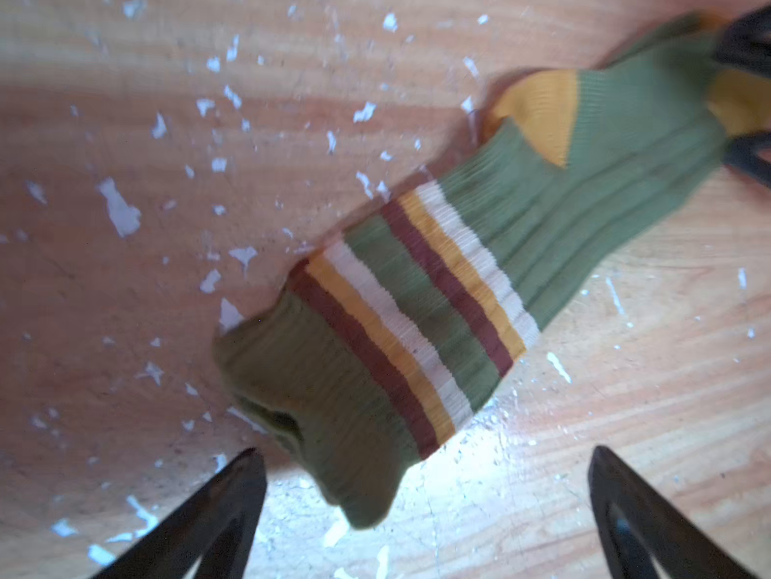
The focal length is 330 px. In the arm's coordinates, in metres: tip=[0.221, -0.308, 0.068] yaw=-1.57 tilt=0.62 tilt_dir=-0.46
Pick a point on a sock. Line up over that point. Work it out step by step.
Sock: pixel (385, 346)
Spot straight below the gripper: (388, 419)
Offset right in the image: about -0.001 m
Offset up in the image: about 0.027 m
Image right, in the arm's axes = (cos(yaw), sin(yaw)) = (cos(-1.57), sin(-1.57)) = (0.001, -1.000)
Image up, in the arm's axes = (-sin(yaw), cos(yaw)) = (1.000, 0.001)
Move = offset right * image right + offset up * image up = -0.001 * (0.001, -1.000) + 0.027 * (1.000, 0.001) = (0.027, 0.001) m
Target = tip + move = (0.221, -0.308) + (0.027, 0.001) = (0.248, -0.307) m
Distance to move = sqrt(0.027^2 + 0.001^2) = 0.027 m
Already lined up (within 0.02 m)? 0.027 >= 0.02, so no
